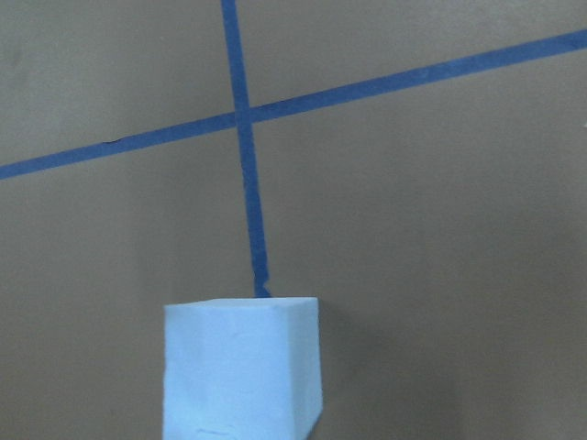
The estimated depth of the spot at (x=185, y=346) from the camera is 18.6 cm.
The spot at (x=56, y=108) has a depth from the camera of 30.5 cm.
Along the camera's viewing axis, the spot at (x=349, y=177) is 24.1 cm out.
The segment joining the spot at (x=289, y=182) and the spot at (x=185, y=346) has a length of 11.0 cm.
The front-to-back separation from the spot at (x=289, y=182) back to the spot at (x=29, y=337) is 4.0 cm.
